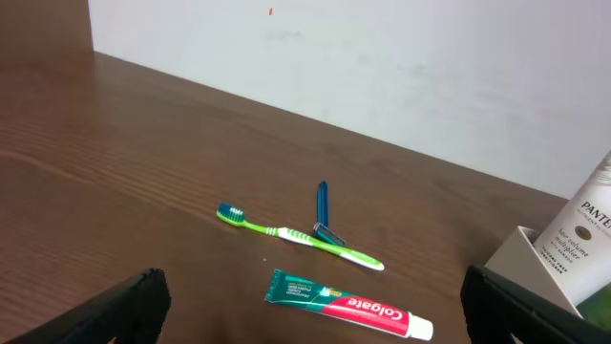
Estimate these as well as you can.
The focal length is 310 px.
- gripper centering move for the toothpaste: left: 0.5 inches / down: 5.4 inches
- forward distance from fingertips along the tool axis to the toothpaste: 4.9 inches
- the white Pantene tube left-right relation to gripper: right
- the toothbrush at x=230, y=214 left/right from fingers: left: 3.2 inches
- the toothbrush at x=230, y=214 approach depth from fingertips: 8.1 inches
